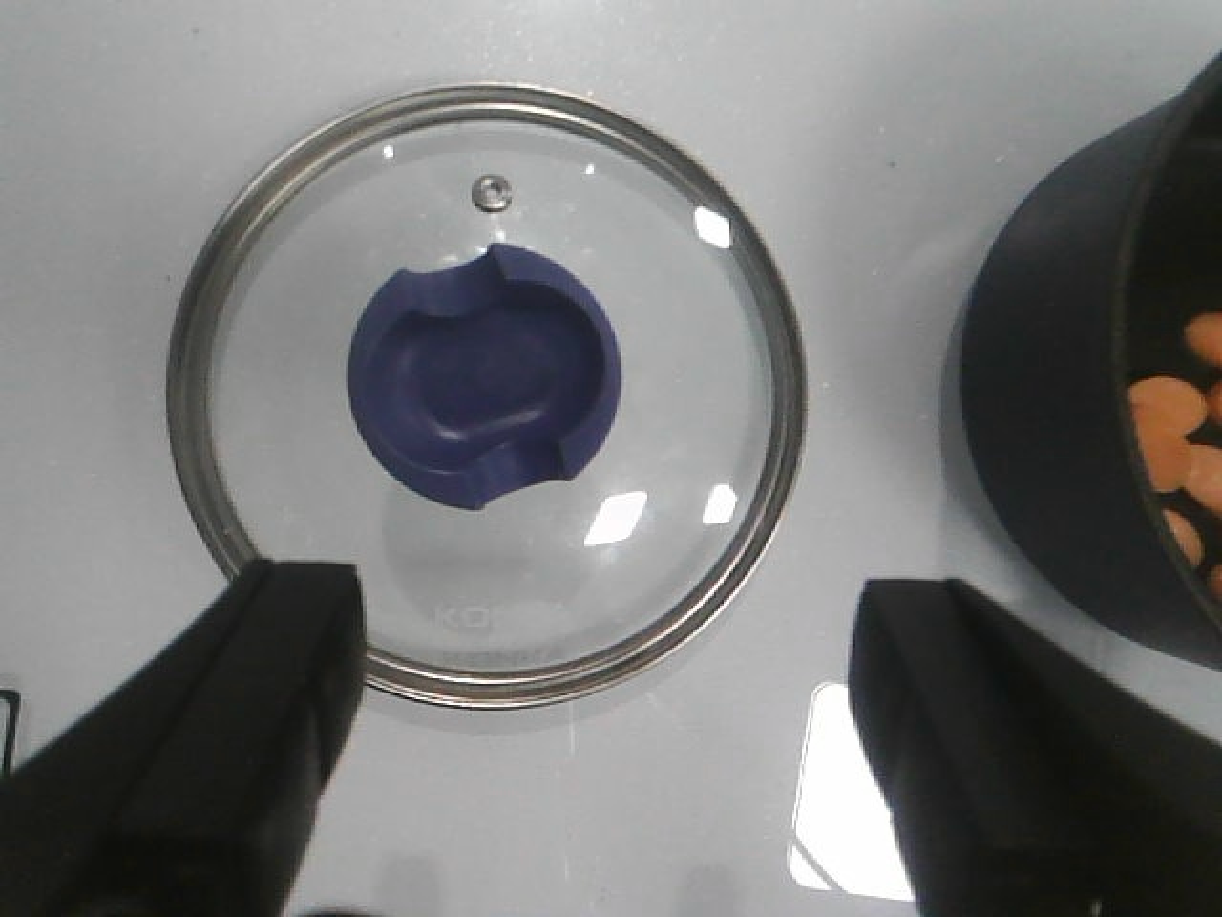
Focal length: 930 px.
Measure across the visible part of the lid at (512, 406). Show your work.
Real span ≈ 17.8 cm
Edges: (241, 197), (740, 582)
Apparent span = √((740 − 241)² + (582 − 197)²) = 630 px
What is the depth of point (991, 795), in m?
0.076
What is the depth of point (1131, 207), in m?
0.194
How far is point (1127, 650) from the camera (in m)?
0.278
